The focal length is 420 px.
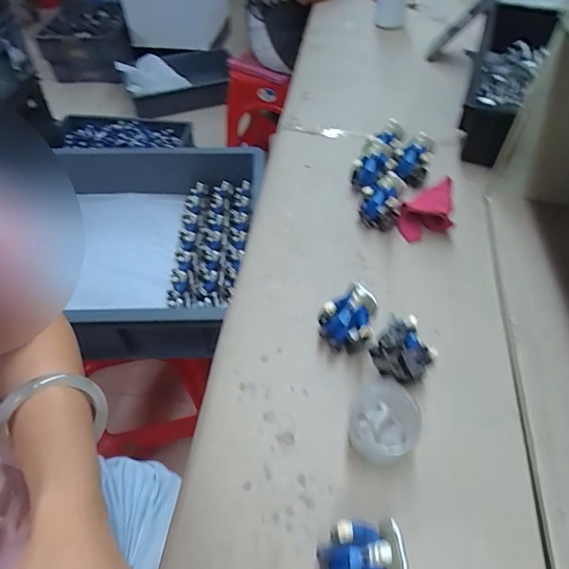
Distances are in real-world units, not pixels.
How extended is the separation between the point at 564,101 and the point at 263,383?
0.428 metres

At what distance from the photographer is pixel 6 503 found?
275 millimetres

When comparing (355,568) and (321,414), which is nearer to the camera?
(355,568)

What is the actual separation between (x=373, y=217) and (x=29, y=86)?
1510 millimetres

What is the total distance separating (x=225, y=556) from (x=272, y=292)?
0.239 meters

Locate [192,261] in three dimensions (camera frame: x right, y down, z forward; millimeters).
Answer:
(-166, -41, 757)

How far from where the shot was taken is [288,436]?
0.353 metres

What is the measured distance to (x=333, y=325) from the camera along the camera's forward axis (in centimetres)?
39.9

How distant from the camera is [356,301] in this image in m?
0.376

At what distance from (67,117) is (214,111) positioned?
74.0 centimetres

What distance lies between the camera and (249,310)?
436 mm

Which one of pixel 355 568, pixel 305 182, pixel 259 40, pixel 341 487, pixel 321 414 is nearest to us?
pixel 355 568

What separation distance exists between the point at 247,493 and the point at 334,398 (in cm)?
10.7

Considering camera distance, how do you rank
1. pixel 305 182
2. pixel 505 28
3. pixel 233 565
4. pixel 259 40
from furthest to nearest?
1. pixel 259 40
2. pixel 505 28
3. pixel 305 182
4. pixel 233 565

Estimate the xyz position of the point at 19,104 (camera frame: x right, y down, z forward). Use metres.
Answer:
(-0.907, -0.617, 1.440)

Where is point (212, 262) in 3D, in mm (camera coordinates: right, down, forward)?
(-127, -40, 742)

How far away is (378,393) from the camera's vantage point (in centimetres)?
34.8

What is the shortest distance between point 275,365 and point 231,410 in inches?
2.36

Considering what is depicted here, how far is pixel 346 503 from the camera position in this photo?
0.322 meters

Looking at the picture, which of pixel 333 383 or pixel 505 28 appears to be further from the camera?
pixel 505 28

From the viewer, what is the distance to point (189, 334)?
607 millimetres

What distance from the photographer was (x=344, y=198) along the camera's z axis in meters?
0.563

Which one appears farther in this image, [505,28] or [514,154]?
[505,28]
